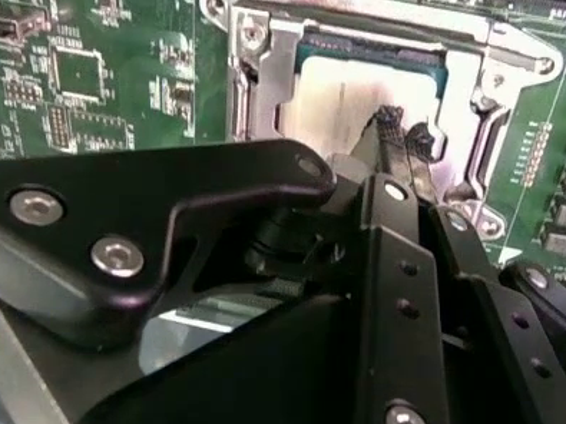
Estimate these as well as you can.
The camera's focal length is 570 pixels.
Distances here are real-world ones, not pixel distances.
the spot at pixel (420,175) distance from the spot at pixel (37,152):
140 millimeters
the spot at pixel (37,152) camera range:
210 millimeters
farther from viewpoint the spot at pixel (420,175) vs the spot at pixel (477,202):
The spot at pixel (477,202)
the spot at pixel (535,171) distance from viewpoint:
167 millimeters
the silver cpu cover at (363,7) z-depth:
152 millimeters
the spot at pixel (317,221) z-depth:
112 millimeters
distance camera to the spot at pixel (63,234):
75 millimeters
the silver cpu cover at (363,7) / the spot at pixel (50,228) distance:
109 millimeters
